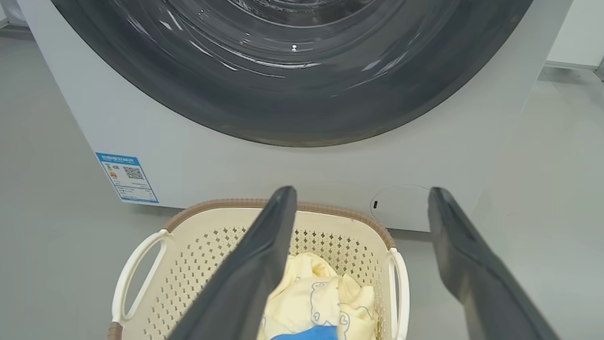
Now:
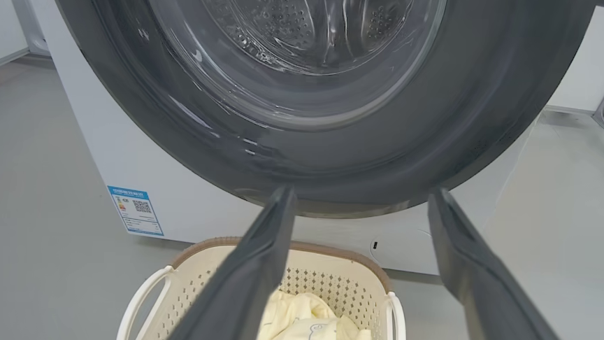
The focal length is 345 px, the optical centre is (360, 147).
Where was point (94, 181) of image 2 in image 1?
[84, 152]
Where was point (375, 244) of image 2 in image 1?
[376, 203]
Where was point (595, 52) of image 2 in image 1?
[600, 3]
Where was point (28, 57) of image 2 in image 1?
[7, 29]
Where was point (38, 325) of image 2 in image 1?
[36, 296]
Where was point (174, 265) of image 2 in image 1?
[169, 228]
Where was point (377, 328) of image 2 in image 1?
[379, 285]
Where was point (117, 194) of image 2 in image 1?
[107, 160]
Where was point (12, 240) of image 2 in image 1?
[4, 213]
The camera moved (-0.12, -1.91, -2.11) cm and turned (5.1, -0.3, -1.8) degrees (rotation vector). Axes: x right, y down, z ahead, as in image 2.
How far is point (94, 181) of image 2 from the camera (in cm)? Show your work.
Same point in image 1: (84, 152)
Lens distortion: too large to triangulate
Depth by eye ≈ 70.9 cm
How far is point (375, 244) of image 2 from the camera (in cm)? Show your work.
Same point in image 1: (376, 203)
Lens distortion: small
Without the rotation = (376, 203) rotated by (-5.1, 0.3, 1.8) degrees = (376, 236)
Parallax in y = 236 − 244 = -8 px, too small to triangulate
Depth by eye ≈ 55.5 cm
